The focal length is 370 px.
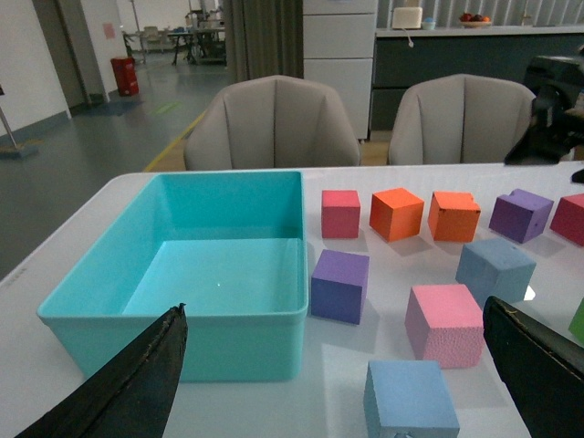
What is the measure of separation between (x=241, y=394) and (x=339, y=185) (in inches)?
20.50

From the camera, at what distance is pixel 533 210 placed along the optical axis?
54.0cm

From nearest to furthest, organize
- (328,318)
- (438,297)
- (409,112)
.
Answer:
1. (438,297)
2. (328,318)
3. (409,112)

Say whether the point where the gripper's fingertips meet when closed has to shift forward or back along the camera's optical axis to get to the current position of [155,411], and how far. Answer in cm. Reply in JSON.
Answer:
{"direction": "back", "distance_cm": 2.0}

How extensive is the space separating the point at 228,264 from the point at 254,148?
59.1cm

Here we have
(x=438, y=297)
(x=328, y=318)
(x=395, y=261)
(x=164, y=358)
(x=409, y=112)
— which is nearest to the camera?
(x=164, y=358)

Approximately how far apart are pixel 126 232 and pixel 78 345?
17.9 centimetres

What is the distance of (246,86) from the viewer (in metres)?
1.040

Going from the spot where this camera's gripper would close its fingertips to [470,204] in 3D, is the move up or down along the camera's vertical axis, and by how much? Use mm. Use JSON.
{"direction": "up", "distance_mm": 51}

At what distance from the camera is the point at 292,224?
616mm

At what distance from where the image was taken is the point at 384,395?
285 millimetres

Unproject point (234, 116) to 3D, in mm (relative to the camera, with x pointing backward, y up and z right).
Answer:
(-1030, 306, -163)

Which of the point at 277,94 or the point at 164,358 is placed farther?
the point at 277,94

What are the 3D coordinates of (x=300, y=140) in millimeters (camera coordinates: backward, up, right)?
(-1042, 241, 26)

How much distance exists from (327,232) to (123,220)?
30.2cm

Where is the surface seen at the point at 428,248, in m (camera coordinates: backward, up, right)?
(-0.567, -0.038, 0.214)

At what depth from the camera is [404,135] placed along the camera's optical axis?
97.6 centimetres

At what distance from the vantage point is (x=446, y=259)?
0.542 m

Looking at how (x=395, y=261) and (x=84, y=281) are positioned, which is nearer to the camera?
(x=84, y=281)

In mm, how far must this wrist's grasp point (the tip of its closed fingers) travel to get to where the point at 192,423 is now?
300

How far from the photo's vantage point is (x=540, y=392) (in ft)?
0.262

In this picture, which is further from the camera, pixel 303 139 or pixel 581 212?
pixel 303 139

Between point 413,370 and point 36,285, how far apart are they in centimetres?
51.6

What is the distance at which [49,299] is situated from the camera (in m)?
0.327

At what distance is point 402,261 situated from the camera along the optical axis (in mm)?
541

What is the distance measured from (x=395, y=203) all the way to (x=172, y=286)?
13.91 inches

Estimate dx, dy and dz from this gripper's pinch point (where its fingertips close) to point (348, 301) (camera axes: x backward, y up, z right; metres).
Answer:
(-0.310, -0.066, 0.055)
